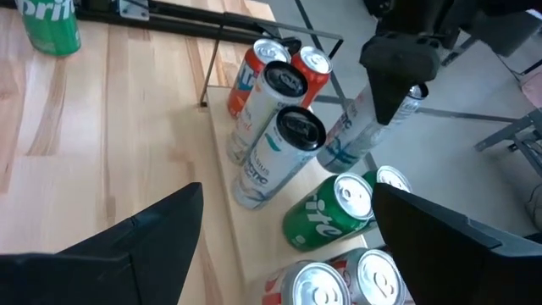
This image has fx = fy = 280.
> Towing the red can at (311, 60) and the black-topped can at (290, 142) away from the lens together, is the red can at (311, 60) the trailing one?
no
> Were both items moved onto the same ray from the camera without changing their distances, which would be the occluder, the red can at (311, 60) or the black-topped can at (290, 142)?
the black-topped can
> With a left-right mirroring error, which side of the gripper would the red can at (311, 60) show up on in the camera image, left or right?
left
